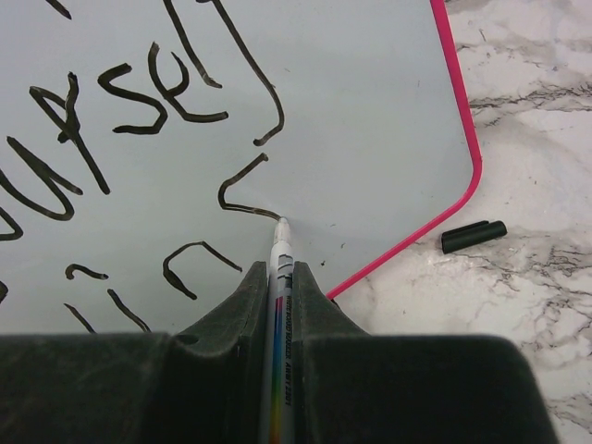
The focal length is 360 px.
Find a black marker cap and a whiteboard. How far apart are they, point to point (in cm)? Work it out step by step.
Black marker cap: at (472, 235), depth ~ 23.6 cm
Whiteboard: at (120, 152), depth ~ 14.7 cm
Offset in the image plane ~ 18.9 cm
Depth offset = 23.6 - 14.7 = 8.9 cm
Straight-line distance = sqrt(offset in the image plane**2 + depth offset**2) = sqrt(18.9**2 + 8.9**2) = 20.9 cm
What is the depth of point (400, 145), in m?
0.194
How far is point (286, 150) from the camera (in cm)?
17.3
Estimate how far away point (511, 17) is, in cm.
27.0
